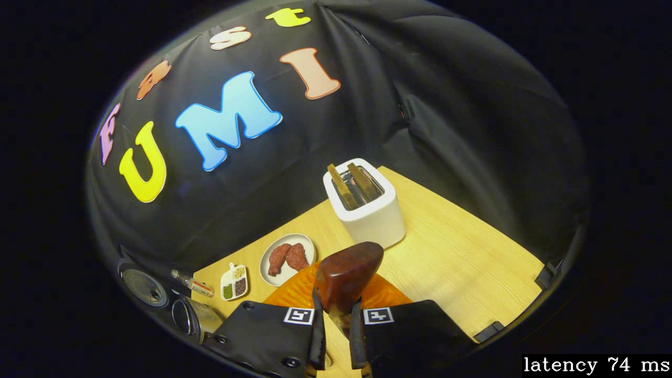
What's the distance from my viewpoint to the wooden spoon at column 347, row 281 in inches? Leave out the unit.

2.7

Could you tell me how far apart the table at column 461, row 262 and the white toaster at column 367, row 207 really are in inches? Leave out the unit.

9.9

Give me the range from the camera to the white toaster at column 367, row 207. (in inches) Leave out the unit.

11.7

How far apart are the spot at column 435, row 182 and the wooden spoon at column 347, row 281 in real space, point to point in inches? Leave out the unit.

36.4

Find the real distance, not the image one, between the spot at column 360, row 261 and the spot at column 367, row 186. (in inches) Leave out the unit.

9.3

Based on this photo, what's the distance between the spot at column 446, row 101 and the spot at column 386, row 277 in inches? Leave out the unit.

30.8

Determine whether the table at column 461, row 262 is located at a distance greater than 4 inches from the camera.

yep

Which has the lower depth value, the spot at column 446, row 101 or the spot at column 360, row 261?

spot at column 360, row 261

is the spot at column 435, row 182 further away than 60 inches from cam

nope

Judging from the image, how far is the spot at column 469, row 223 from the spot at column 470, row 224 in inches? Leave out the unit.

0.2

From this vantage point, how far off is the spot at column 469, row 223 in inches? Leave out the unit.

11.9

